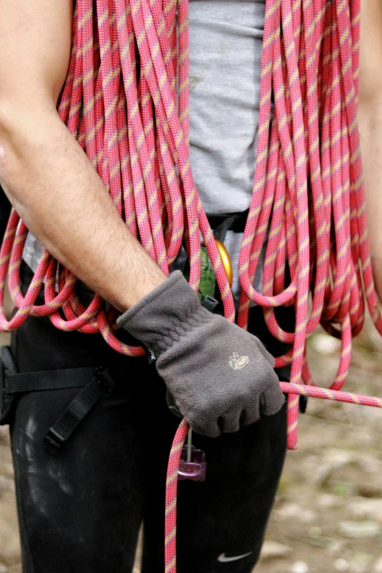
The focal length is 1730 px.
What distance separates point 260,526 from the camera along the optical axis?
3408 mm

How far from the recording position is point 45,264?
293 centimetres

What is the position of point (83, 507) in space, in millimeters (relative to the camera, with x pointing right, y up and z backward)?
(-187, -383, -3013)

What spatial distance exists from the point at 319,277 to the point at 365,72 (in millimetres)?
504

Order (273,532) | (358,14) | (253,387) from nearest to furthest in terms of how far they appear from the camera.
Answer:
(253,387), (358,14), (273,532)

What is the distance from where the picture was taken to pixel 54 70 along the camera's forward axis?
2.71 metres

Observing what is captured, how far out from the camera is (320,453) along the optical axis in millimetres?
6734

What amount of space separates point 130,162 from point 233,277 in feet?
1.36

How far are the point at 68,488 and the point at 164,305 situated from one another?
562mm

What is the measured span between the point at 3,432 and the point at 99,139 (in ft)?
12.9

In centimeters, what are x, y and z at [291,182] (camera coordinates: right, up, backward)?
(18, 18, -303)

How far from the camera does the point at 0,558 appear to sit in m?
5.46

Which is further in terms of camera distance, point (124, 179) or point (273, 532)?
point (273, 532)

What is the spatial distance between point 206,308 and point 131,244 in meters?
0.22

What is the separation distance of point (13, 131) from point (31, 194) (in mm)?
107

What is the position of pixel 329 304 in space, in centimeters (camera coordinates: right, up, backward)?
(26, -3, -328)

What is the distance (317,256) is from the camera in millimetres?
3144

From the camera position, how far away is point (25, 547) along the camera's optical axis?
3107mm

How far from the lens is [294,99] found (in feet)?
9.93

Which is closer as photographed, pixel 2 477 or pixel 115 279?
pixel 115 279

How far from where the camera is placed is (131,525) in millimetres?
3137

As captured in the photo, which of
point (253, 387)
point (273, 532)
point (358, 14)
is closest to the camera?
point (253, 387)
